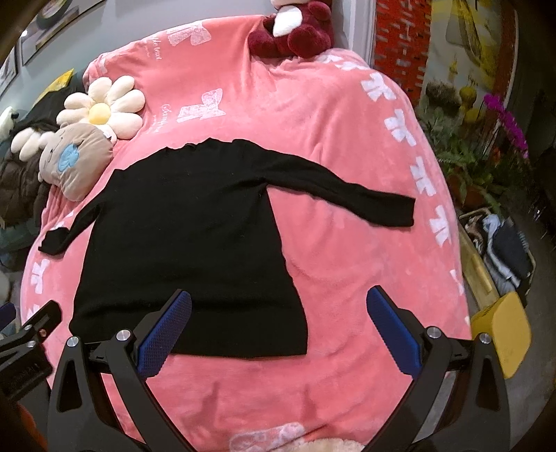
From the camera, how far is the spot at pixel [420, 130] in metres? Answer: 0.488 m
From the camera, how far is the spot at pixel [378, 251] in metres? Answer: 0.377 m
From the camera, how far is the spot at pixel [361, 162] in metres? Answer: 0.511 m
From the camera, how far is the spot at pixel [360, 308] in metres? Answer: 0.281 m
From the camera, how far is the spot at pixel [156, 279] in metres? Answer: 0.272 m
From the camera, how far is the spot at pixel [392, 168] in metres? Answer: 0.473 m
